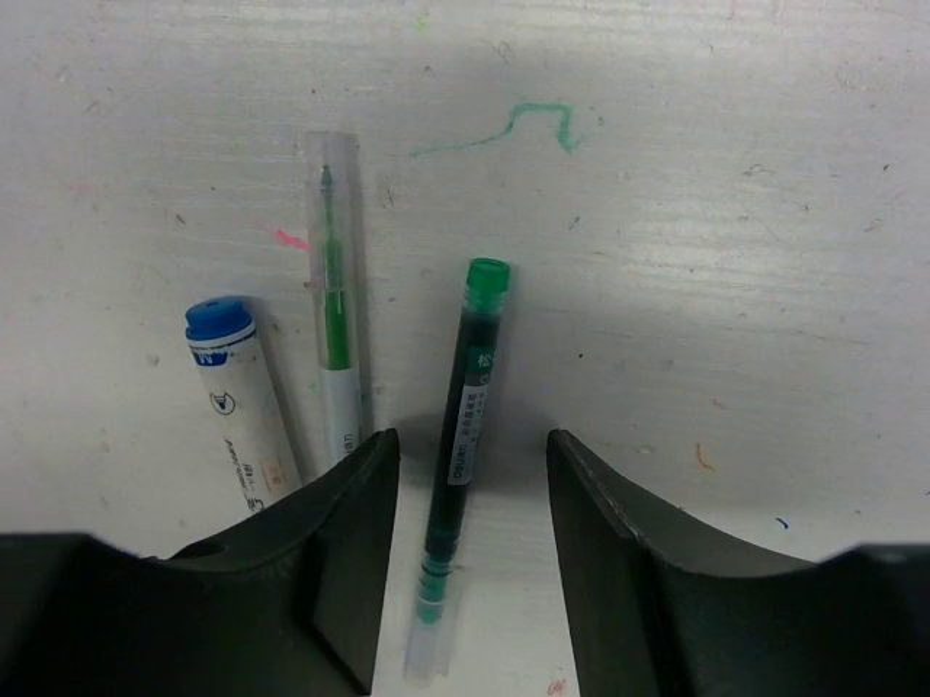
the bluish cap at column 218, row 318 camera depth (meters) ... 0.13
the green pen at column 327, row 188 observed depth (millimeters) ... 124
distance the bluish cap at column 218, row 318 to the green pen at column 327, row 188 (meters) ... 0.04
